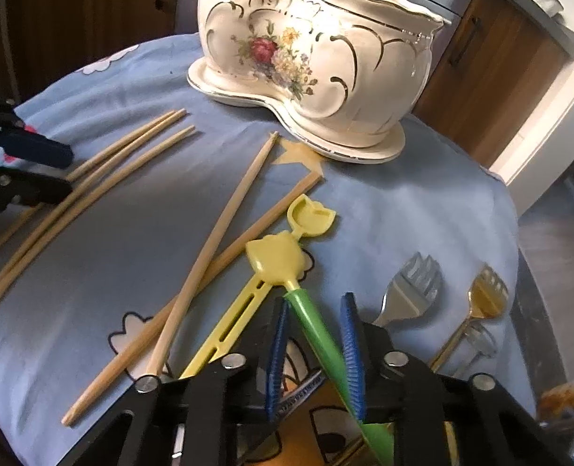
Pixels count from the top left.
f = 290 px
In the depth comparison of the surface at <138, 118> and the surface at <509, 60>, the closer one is the surface at <138, 118>.
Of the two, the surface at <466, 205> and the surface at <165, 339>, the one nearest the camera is the surface at <165, 339>.
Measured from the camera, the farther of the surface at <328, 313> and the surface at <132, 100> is the surface at <132, 100>.
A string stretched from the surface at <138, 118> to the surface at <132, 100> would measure 29 millimetres.
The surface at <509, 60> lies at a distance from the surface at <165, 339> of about 906 millimetres.
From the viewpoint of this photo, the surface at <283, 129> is 208 millimetres away.
